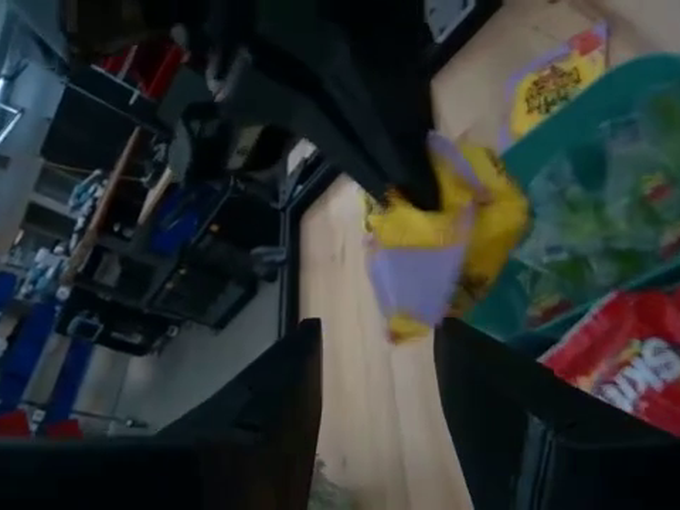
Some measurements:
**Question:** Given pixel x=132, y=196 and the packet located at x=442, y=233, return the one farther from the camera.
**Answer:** I'd go with pixel x=132, y=196.

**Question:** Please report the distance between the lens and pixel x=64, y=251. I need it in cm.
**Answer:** Around 342 cm.

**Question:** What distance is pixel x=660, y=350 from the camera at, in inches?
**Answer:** 6 in, roughly.

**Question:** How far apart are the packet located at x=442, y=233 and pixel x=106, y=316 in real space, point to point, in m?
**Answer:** It comes to 4.14 m.

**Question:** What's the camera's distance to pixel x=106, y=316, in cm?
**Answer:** Maybe 374 cm.

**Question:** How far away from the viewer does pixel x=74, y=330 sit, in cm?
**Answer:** 364 cm from the camera.

